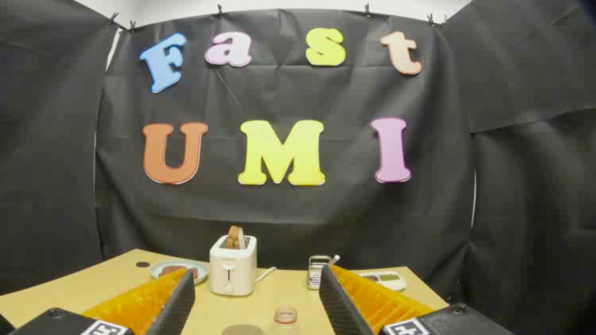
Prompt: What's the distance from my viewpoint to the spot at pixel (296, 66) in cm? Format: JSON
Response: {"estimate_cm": 109.4}

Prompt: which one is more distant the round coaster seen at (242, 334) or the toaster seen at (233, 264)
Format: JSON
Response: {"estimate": "toaster"}

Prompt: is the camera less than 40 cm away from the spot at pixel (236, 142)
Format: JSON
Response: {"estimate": false}

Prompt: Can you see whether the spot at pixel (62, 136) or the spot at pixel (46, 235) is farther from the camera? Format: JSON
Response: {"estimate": "spot at pixel (62, 136)"}

